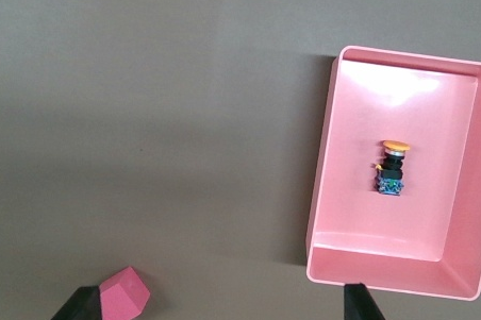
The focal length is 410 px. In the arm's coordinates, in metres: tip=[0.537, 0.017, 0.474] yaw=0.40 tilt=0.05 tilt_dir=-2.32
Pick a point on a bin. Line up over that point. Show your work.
Bin: at (321, 177)
Where the gripper would land: (255, 137)
Gap right in the image ≈ 0.092 m
Gap up in the image ≈ -0.045 m
Image right, in the arm's axes = (cos(yaw), sin(yaw)) = (cos(0.40), sin(0.40)) = (0.921, 0.389)
Image up, in the arm's axes = (-sin(yaw), cos(yaw)) = (-0.389, 0.921)
Move = gap right · image right + gap up · image up = 0.092 · (0.921, 0.389) + (-0.045) · (-0.389, 0.921) = (0.102, -0.006) m
Target = tip + move = (0.537, 0.017) + (0.102, -0.006) = (0.639, 0.011) m
Length of the move = √(0.102² + (-0.006)²) = 0.102 m
Lined up already (within 0.02 m)? 0.102 ≥ 0.02, so no
